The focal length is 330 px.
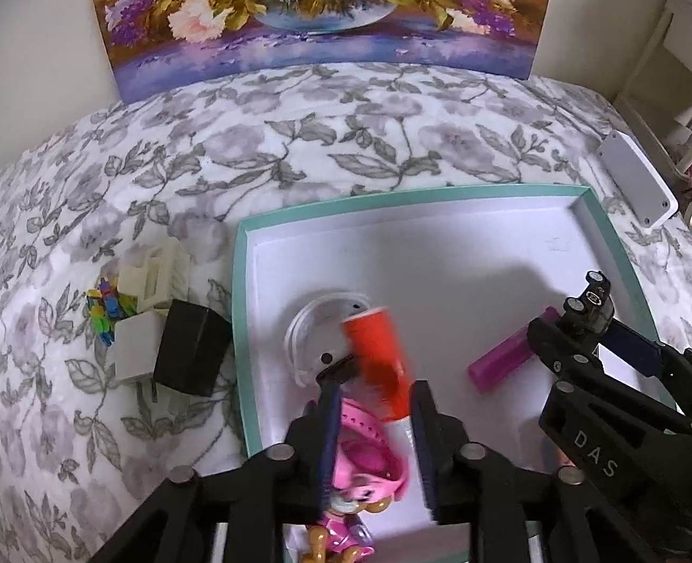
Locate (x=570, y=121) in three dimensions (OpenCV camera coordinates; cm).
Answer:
(28.2, -21.5, 31.3)

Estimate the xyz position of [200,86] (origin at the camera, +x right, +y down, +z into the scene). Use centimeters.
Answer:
(-19.6, -26.0, 34.9)

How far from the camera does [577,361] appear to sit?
0.358 ft

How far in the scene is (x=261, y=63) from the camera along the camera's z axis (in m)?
0.348

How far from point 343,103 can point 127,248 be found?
0.822 feet

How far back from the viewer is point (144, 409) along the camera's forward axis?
0.184 metres

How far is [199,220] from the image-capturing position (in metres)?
0.247

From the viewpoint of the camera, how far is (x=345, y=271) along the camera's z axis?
0.220 m

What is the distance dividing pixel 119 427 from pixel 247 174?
0.227m

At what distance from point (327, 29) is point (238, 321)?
0.358 metres

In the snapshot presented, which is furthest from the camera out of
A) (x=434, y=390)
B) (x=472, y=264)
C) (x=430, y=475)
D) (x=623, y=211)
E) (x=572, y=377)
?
(x=623, y=211)

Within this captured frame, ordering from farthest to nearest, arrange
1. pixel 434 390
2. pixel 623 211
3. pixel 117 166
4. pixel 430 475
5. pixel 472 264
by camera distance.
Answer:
pixel 117 166
pixel 623 211
pixel 472 264
pixel 434 390
pixel 430 475

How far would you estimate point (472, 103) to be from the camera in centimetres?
31.2

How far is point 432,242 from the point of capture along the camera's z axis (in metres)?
0.228

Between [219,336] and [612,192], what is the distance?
15.60 inches

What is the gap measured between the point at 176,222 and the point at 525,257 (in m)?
0.282

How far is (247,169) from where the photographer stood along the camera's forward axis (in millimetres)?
269

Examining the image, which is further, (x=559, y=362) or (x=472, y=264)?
(x=472, y=264)

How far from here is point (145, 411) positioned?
0.602 feet

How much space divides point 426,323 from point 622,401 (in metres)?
0.131

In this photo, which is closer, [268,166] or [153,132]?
[268,166]

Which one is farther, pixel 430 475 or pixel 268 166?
pixel 268 166

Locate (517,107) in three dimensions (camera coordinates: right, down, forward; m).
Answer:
(0.200, -0.216, 0.316)
